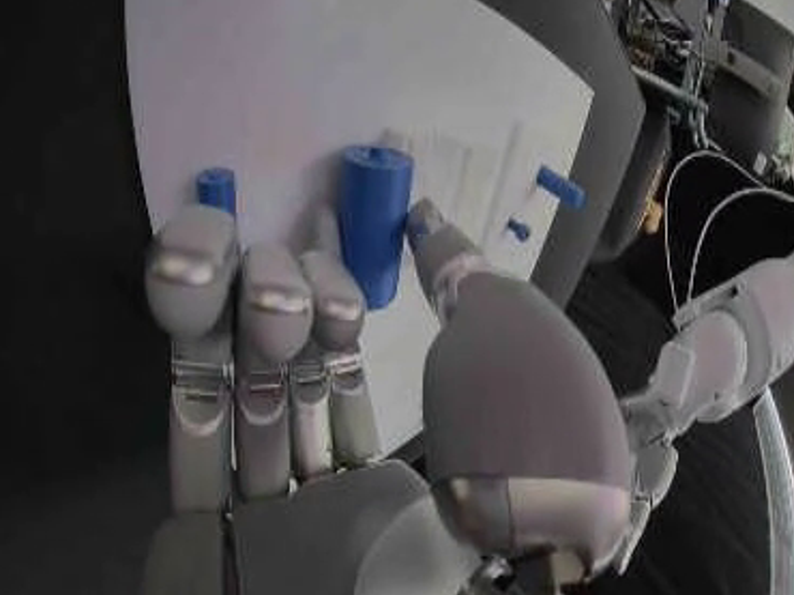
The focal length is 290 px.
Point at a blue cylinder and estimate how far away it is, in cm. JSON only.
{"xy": [376, 181], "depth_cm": 10.9}
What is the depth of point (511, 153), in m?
0.193
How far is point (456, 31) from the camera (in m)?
0.123
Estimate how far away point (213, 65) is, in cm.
7.9
